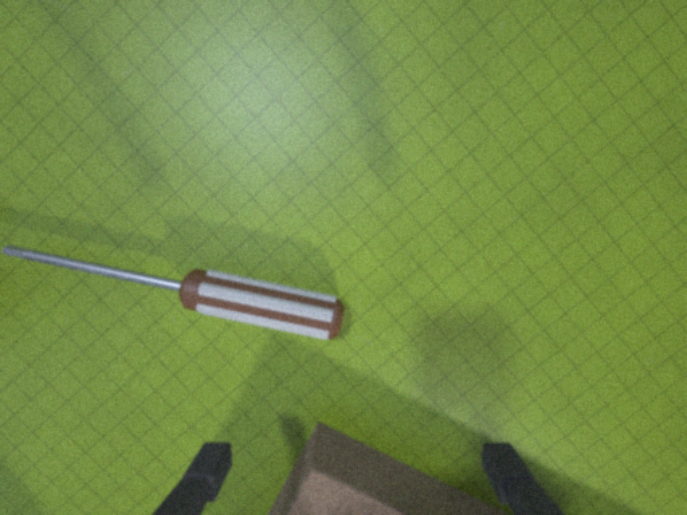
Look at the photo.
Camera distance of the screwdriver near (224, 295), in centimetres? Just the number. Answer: 16.3
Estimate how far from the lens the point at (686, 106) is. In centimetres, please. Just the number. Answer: 17.1
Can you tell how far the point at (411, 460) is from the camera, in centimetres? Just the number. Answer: 19.5
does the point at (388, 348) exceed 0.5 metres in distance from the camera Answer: no
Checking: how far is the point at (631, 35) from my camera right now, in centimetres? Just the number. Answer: 16.7
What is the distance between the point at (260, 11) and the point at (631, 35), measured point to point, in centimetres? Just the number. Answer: 16.9
